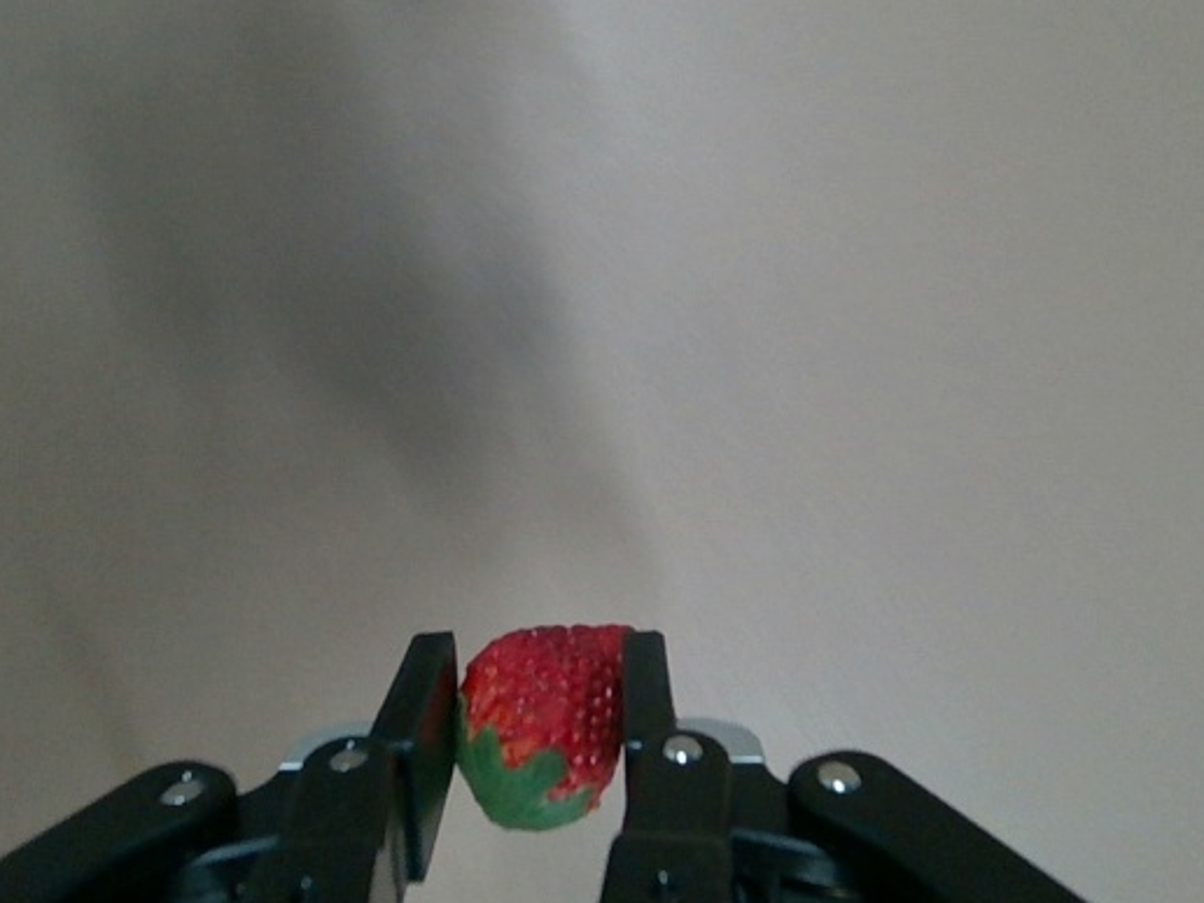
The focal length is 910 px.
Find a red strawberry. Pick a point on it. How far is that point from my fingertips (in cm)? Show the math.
Where the fingertips would meet: at (539, 696), depth: about 16.4 cm
Red strawberry: at (542, 691), depth: about 14.7 cm
Forward = object depth - fingertip depth = 14.7 - 16.4 = -1.7 cm
Right of the fingertips: about 0.2 cm
Down from the fingertips: about -0.7 cm
Distance = sqrt(forward^2 + right^2 + down^2) = sqrt((-1.7)^2 + 0.2^2 + (-0.7)^2) = 1.8 cm
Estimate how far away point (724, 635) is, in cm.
25.1
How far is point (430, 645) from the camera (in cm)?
15.7
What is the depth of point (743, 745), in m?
0.144
